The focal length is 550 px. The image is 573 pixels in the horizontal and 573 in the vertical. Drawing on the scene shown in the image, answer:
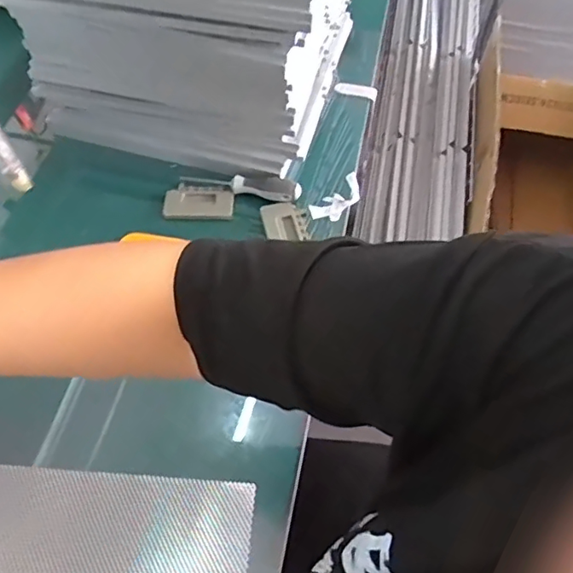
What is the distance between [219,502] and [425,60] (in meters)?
0.930

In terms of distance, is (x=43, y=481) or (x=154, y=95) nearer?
(x=43, y=481)

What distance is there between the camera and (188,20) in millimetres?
532

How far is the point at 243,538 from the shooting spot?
19.27 inches

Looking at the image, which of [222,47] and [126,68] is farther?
[126,68]

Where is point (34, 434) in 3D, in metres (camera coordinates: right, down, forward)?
(-0.343, 0.202, 0.750)

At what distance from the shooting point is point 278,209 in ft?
2.251

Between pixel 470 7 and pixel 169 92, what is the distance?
33.96 inches

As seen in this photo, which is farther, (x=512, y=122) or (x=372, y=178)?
(x=512, y=122)

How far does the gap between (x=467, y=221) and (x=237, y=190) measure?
0.455 meters

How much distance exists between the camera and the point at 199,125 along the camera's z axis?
2.212 ft

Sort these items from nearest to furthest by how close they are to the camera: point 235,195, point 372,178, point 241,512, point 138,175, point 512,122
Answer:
point 241,512 → point 235,195 → point 138,175 → point 372,178 → point 512,122

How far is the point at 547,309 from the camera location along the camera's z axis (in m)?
0.231

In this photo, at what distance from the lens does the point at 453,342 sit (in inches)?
10.55

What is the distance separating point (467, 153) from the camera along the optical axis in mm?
957

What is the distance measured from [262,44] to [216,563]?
0.477 m

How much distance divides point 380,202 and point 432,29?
0.479 meters

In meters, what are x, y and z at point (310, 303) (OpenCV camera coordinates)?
(0.013, 0.009, 0.303)

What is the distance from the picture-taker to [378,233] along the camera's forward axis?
3.029 ft

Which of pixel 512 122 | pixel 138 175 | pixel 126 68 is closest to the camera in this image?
pixel 126 68

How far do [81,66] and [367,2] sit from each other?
0.985m

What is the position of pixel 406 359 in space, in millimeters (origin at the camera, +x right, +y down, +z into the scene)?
(62, 38, 285)

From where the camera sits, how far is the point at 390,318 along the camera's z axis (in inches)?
11.56
